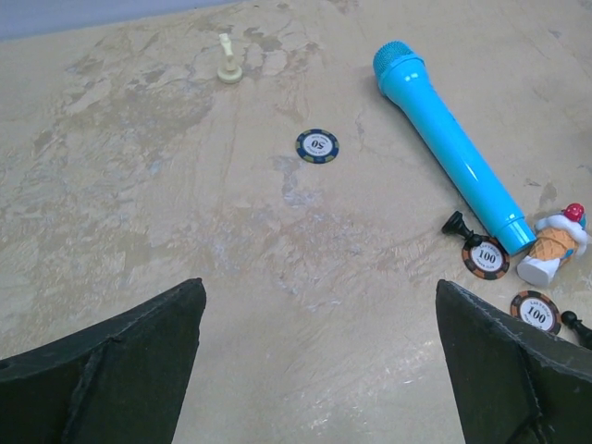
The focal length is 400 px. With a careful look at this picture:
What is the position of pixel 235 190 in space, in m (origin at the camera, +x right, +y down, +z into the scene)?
(-0.049, -0.026, 0.339)

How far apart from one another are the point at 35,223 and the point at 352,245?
240 mm

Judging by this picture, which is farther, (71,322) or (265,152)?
(265,152)

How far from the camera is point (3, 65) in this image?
1.331ft

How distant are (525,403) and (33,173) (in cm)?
37.8

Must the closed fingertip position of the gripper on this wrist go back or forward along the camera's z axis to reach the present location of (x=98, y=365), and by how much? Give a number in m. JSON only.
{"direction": "back", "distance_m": 0.061}

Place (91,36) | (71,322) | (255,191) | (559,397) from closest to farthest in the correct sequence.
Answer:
1. (559,397)
2. (71,322)
3. (255,191)
4. (91,36)

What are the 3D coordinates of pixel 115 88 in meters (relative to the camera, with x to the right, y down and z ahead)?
(-0.169, -0.126, 0.396)

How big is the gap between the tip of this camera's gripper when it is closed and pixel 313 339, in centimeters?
14.0

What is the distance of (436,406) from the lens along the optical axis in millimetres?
254

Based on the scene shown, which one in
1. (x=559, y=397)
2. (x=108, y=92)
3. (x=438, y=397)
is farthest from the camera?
(x=108, y=92)

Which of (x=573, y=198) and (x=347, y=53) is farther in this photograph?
(x=347, y=53)

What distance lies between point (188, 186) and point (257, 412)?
184mm

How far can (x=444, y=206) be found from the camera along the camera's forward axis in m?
0.337

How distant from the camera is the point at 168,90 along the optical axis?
15.63 inches

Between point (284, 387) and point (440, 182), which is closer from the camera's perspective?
point (284, 387)

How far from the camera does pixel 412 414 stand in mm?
251

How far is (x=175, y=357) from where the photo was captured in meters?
0.124

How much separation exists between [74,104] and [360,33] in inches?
12.07

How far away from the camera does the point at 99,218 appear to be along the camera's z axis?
1.056 feet

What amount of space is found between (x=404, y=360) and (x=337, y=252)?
9.5cm

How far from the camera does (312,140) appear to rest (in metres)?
0.368

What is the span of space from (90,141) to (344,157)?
0.220 m

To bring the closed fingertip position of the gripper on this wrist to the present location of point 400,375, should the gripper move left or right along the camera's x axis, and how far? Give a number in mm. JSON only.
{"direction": "right", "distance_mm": 63}

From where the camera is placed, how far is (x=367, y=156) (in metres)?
0.362

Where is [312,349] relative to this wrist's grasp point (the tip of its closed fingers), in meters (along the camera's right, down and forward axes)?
(0.003, 0.062, 0.125)

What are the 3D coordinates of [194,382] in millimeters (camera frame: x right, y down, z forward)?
(-64, 103, 262)
